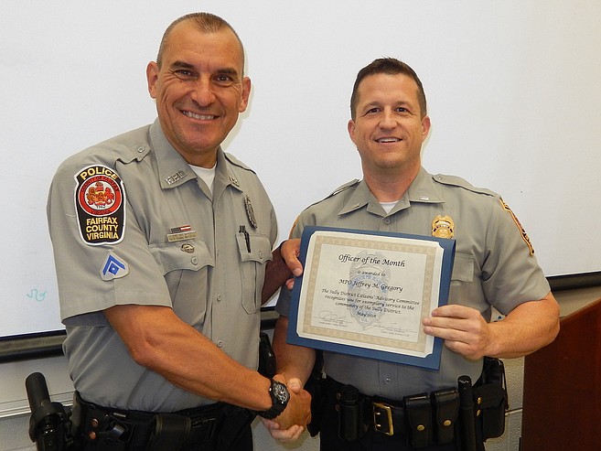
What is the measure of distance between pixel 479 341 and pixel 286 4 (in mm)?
1195

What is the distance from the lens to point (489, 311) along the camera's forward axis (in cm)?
165

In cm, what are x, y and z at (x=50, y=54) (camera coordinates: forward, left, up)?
(154, 68, 47)

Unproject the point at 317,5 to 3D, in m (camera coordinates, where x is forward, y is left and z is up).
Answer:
(1.87, -0.06, 0.73)

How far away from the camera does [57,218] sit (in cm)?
124

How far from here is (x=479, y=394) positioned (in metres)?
1.57

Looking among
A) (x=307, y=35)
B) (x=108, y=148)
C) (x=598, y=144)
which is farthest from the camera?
(x=598, y=144)

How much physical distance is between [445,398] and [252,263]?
62cm

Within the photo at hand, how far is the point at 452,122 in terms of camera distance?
2.15 m

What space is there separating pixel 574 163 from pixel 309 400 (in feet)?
5.13

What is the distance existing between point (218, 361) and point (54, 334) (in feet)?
2.01

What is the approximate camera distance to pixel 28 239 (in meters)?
1.56

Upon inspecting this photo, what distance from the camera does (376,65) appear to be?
161cm

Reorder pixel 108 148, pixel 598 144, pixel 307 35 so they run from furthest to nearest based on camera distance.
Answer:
pixel 598 144
pixel 307 35
pixel 108 148

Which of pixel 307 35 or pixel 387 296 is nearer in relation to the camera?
pixel 387 296

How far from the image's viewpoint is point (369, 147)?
1.57m

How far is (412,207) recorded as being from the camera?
161 centimetres

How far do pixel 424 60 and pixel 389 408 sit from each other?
1250 millimetres

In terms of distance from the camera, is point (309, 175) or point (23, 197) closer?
point (23, 197)

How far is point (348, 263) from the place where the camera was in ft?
4.89

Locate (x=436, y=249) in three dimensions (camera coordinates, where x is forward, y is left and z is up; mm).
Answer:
(1422, -342, -60)

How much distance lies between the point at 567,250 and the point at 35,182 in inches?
81.4
